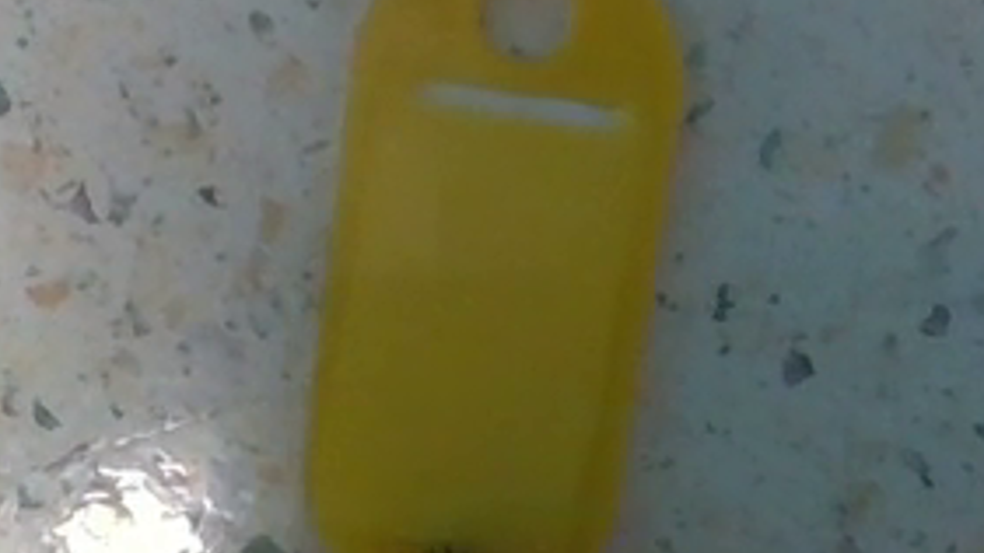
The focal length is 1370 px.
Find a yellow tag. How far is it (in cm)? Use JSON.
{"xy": [506, 180], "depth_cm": 9.1}
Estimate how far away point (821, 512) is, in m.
0.094
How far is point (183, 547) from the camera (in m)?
0.100
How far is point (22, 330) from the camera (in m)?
0.099
